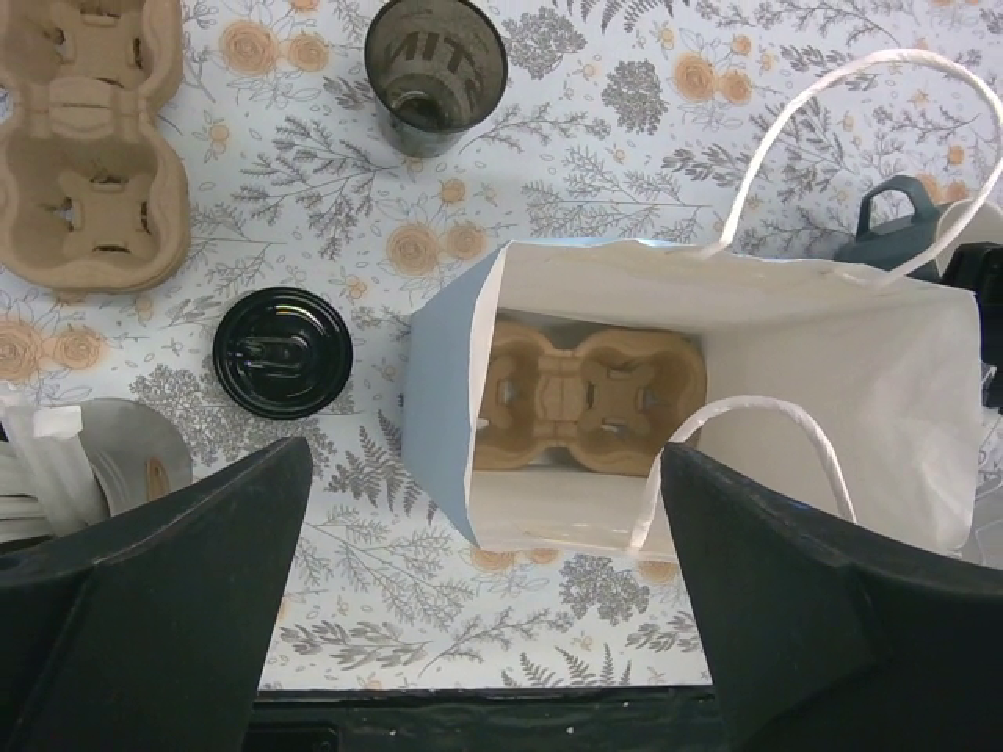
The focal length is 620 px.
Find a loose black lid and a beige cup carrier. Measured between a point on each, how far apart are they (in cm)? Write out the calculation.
Loose black lid: pixel (282, 353), depth ≈ 42.2 cm
Beige cup carrier: pixel (94, 141), depth ≈ 36.6 cm
Offset across the image ≈ 15.7 cm
Depth offset = 42.2 - 36.6 = 5.6 cm
Distance = √(offset across the image² + depth offset²) = √(15.7² + 5.6²) = 16.7 cm
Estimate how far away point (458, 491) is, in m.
0.219
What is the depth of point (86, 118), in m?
0.359
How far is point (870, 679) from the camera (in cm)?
6.8
